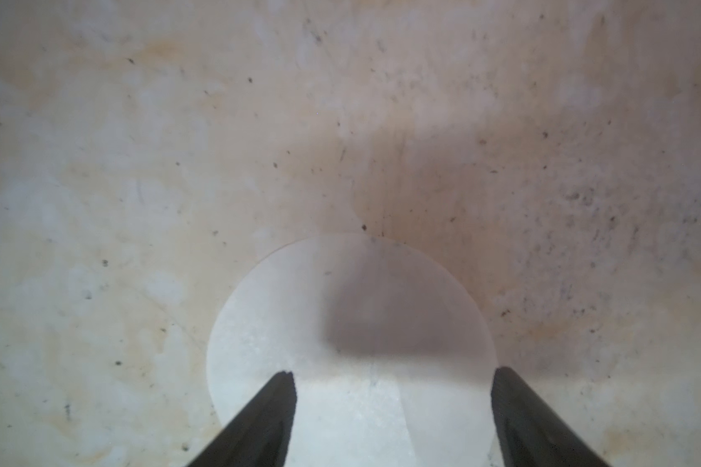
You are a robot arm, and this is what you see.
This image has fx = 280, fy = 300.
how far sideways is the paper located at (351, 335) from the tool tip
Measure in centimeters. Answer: Left 2 centimeters
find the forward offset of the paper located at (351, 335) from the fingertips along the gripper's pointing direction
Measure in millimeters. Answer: ~26 millimeters
